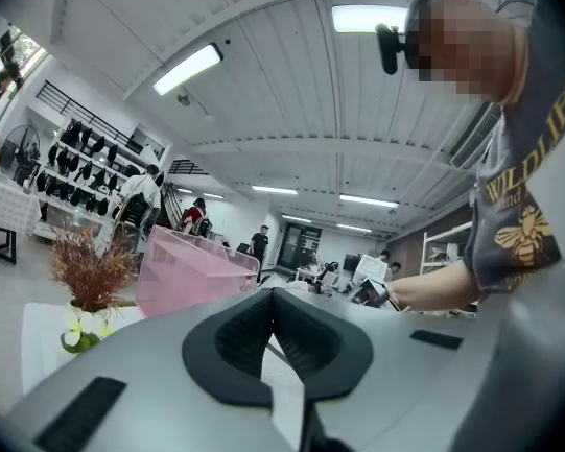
Q1. How far away does the organizer located at column 186, row 270 sit from the point where this was shot (cm)? A rough figure will do. Format: JSON
A1. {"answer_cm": 32}

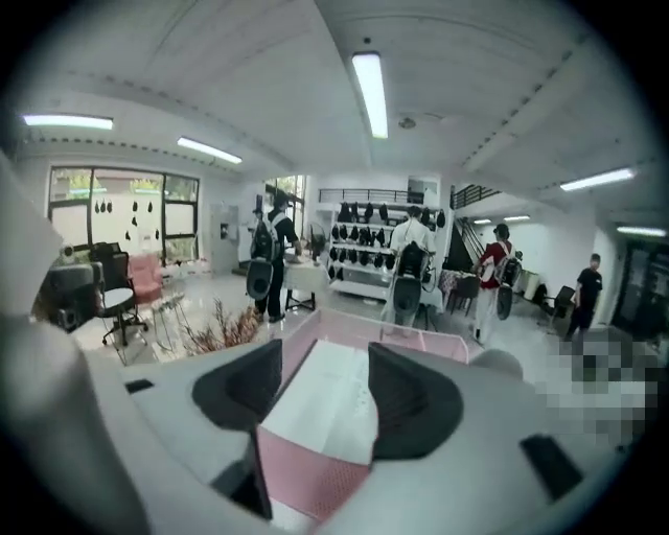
Q2. How far away does the spot at column 209, row 268 sit from the point where this was shot (cm)? A rough figure will do. Format: JSON
A2. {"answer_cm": 347}

